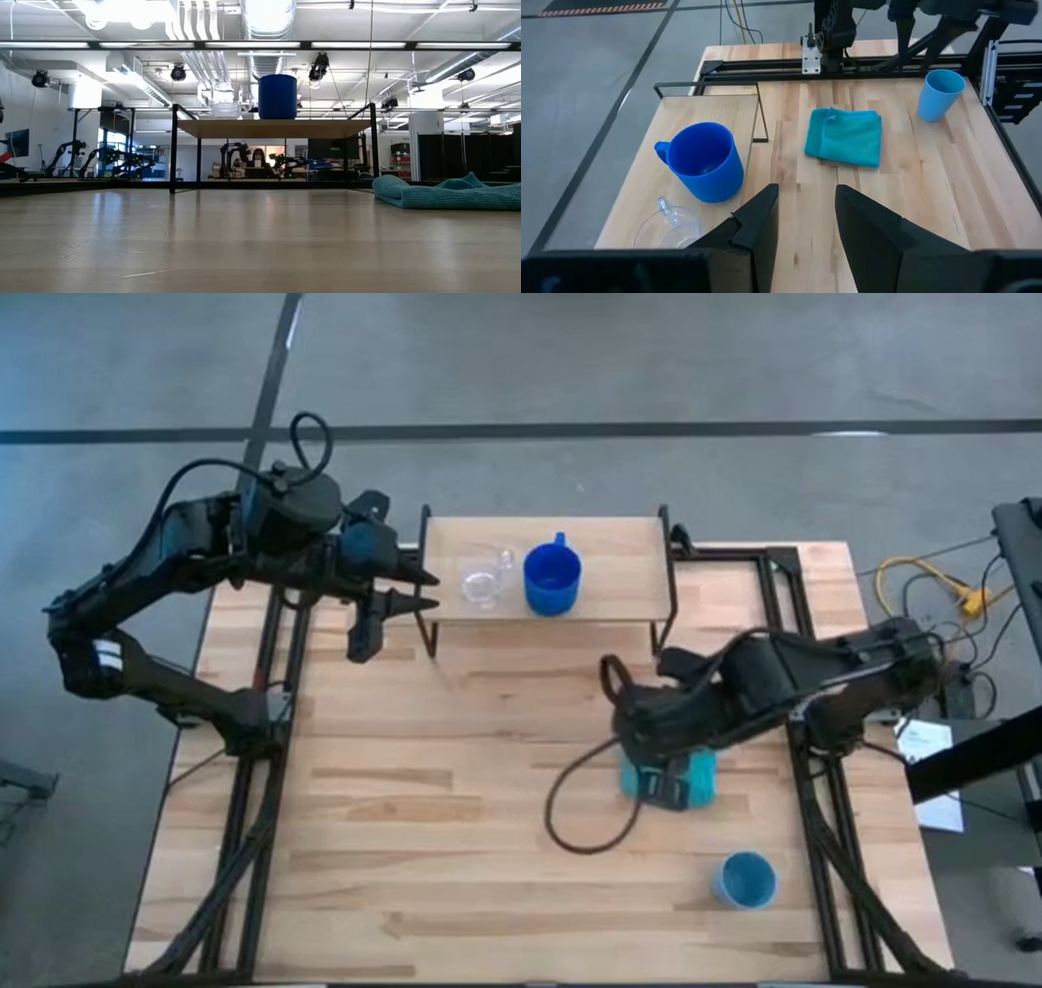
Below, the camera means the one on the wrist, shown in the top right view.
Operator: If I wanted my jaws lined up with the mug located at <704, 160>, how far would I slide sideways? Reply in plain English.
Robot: 129 millimetres to the left.
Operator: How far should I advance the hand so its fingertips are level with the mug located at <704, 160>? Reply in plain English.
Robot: Approximately 267 millimetres.
